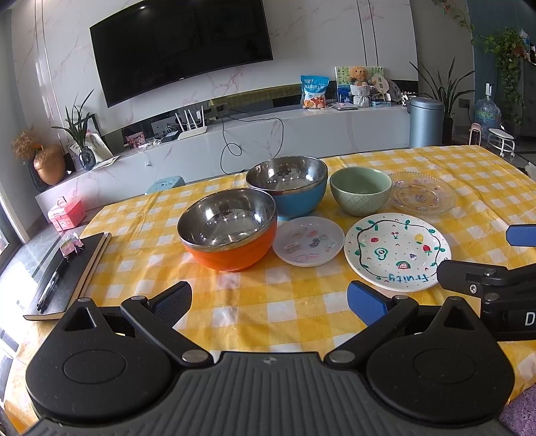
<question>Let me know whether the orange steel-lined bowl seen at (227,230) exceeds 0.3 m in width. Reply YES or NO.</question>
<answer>NO</answer>
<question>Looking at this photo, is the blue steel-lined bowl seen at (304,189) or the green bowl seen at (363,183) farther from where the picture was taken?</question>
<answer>Looks like the green bowl.</answer>
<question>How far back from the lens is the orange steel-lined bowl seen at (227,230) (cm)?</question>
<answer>About 32.2 cm.</answer>
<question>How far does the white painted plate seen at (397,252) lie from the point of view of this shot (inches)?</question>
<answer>The depth is 11.1 in.</answer>
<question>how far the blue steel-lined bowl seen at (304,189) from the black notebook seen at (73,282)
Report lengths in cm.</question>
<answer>The distance is about 38.2 cm.</answer>
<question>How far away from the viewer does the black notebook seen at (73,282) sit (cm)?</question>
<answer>About 30.0 cm from the camera.</answer>
